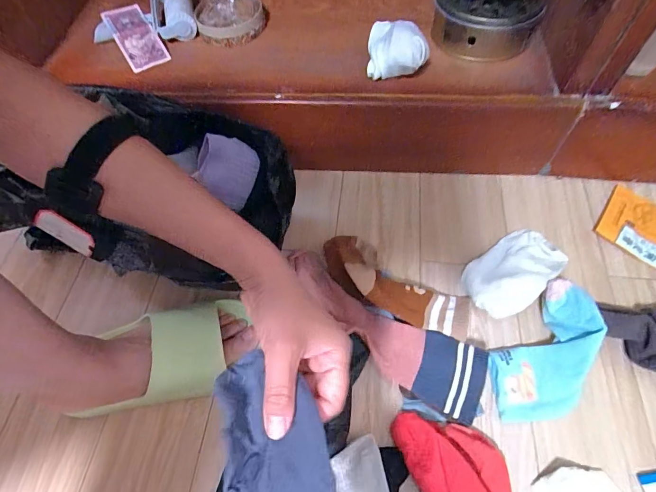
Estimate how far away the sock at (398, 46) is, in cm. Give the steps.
Edge pixels: (367, 50), (429, 50)
Physical size ≈ 8.3 cm
Apparent size = 429 - 367 = 62 px
Focal length ≈ 380 px
Depth = focal length · physical size / apparent size = 380 · 8.3 / 62 = 50.9 cm
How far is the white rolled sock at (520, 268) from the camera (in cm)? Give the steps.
Edge pixels: (475, 306), (554, 246)
Physical size ≈ 13.1 cm
Apparent size = √((554 - 475)² + (306 - 246)²) = 99 px
Depth = focal length · physical size / apparent size = 380 · 13.1 / 99 = 50.3 cm
